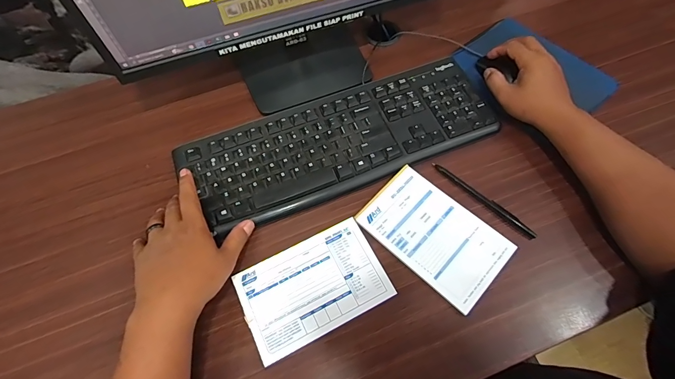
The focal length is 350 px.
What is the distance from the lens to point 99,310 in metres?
0.410

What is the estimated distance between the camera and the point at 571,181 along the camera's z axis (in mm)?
460

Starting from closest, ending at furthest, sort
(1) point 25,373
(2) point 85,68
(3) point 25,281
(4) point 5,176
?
(1) point 25,373, (3) point 25,281, (4) point 5,176, (2) point 85,68

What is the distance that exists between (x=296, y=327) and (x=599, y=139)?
1.356 feet

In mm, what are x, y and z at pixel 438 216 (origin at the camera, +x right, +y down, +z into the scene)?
(126, 34, 438)

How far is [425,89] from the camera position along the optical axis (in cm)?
51.8

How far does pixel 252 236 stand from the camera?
436 mm

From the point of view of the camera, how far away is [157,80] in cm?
58.3

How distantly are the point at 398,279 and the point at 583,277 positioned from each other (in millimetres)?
218

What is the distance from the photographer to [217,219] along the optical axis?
0.436 m

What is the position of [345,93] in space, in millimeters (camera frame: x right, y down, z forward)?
(12, -141, 515)

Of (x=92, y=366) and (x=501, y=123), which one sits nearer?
(x=92, y=366)

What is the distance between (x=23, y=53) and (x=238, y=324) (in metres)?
0.521

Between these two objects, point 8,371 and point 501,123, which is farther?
point 501,123

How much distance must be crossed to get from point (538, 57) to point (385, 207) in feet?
0.939

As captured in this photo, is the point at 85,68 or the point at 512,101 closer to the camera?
the point at 512,101

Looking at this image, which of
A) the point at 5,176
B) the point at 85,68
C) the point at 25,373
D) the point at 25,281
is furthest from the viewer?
the point at 85,68

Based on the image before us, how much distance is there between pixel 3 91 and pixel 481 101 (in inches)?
29.23

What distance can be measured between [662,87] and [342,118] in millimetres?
533

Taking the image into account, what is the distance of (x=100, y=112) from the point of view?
1.825ft

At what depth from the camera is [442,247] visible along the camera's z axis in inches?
16.56

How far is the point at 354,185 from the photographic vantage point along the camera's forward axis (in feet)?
1.505

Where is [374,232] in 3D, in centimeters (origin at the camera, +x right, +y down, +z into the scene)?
(4.6, 5.3, 43.4)
